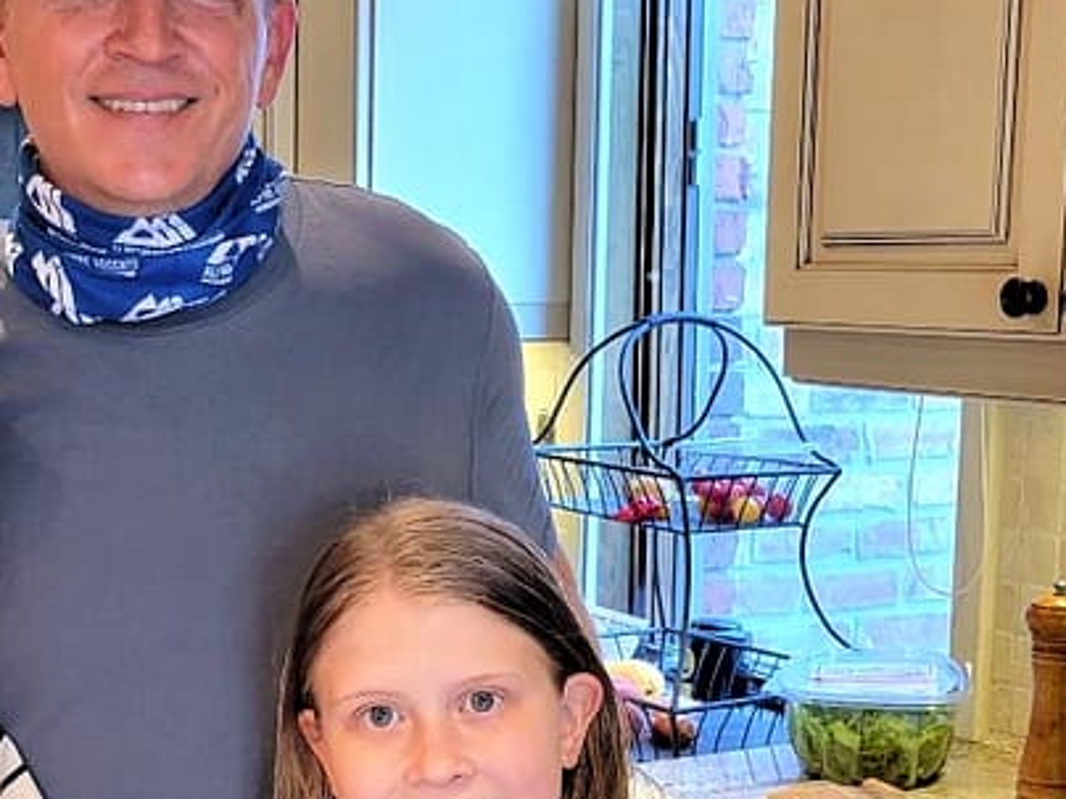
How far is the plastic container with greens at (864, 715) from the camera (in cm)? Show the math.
Edge pixels: (785, 701), (964, 701)
Real size ≈ 18.2 cm
Size in pixels = 964 − 785 = 179 px
Focal length ≈ 2020 px
Distance = focal length × real size / size in pixels = 2020 × 18.2 / 179 = 205.4 cm
